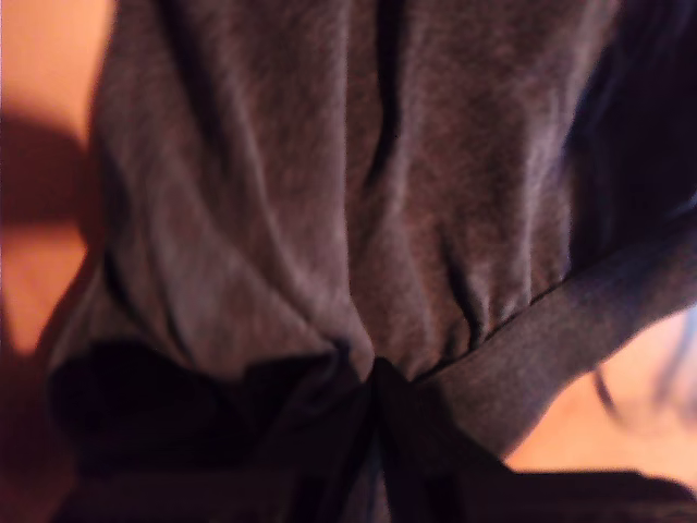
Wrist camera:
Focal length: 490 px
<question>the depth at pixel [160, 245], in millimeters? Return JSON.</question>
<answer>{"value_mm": 107}</answer>
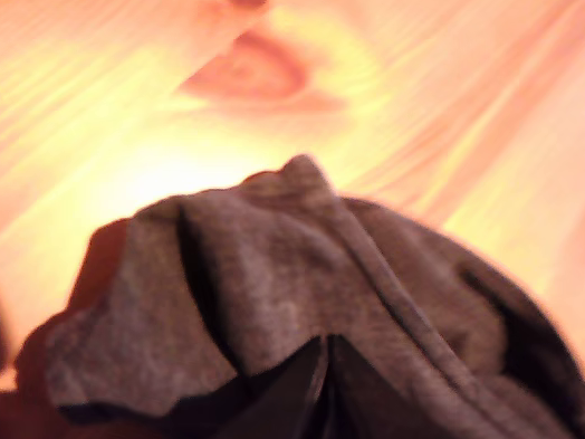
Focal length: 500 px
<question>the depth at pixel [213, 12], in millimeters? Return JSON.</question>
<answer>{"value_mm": 159}</answer>
